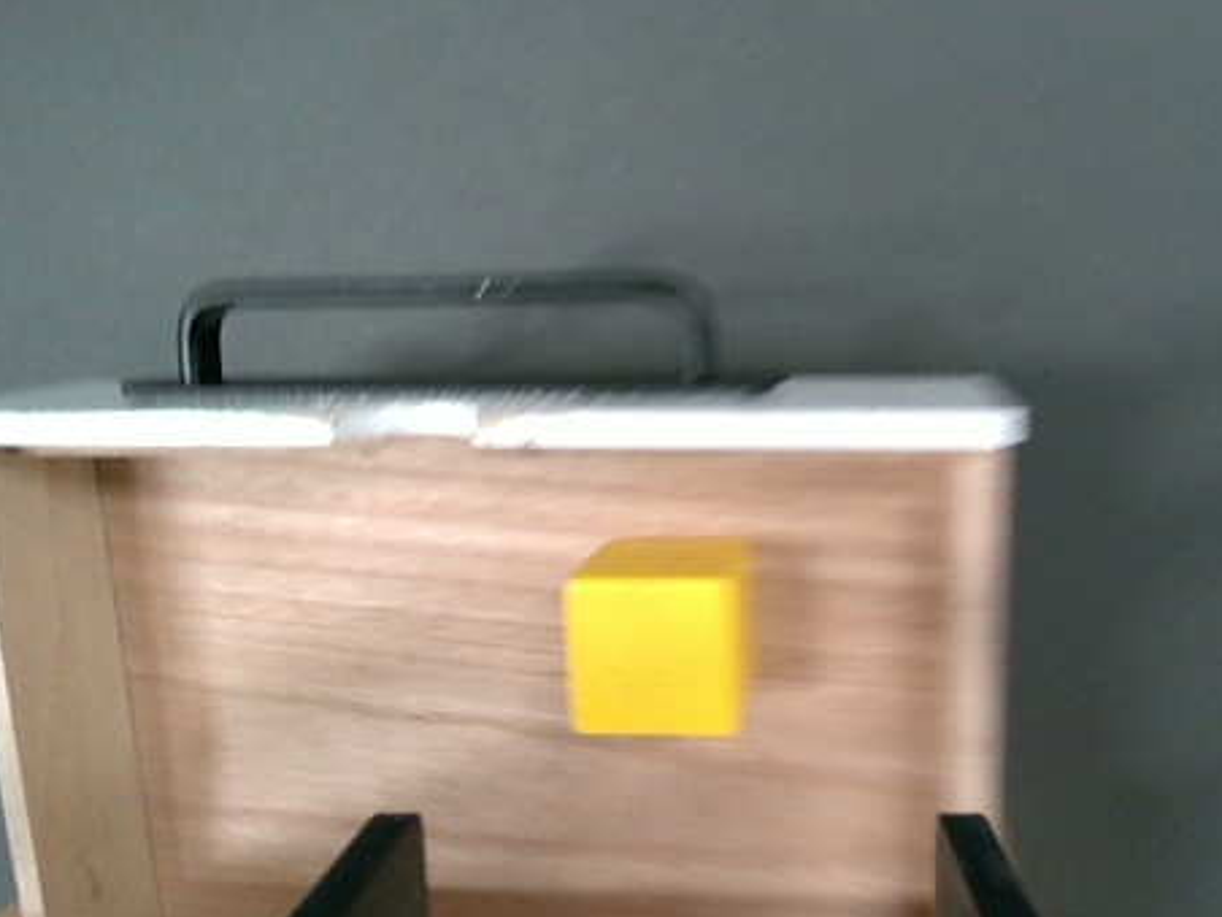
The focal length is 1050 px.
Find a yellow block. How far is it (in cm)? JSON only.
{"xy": [655, 607], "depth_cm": 29.1}
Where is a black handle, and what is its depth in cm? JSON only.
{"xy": [206, 309], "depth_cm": 30.7}
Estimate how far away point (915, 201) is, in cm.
41.0
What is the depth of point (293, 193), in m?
0.44
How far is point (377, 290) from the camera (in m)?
0.30
